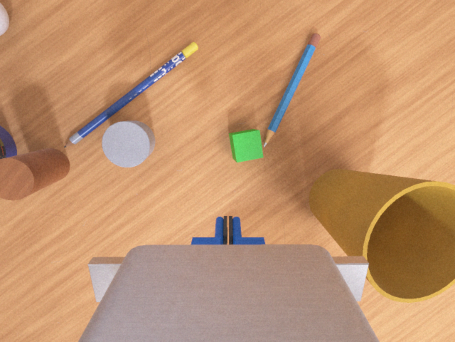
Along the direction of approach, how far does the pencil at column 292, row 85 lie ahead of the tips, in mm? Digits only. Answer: 111
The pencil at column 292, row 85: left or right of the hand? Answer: right
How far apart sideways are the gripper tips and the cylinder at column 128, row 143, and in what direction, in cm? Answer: left: 8.0
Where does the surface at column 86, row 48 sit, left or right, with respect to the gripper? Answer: left
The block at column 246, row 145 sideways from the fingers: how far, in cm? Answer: right: 1.6
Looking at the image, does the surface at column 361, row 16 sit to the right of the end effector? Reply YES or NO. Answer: YES.
